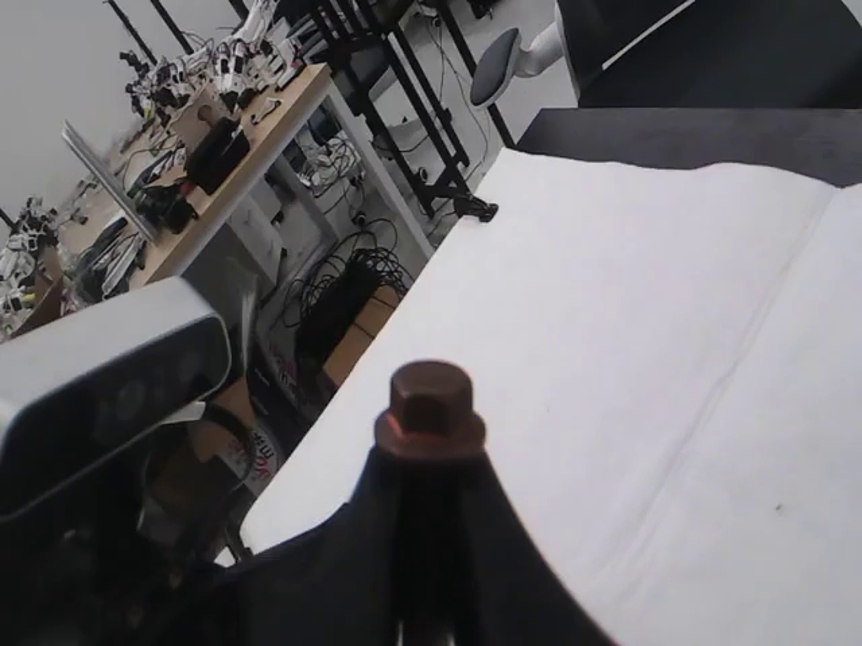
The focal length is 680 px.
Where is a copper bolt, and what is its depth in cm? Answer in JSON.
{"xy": [428, 423], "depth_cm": 10.4}
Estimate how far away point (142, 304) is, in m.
0.174
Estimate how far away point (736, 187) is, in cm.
55.7
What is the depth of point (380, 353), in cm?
69.3
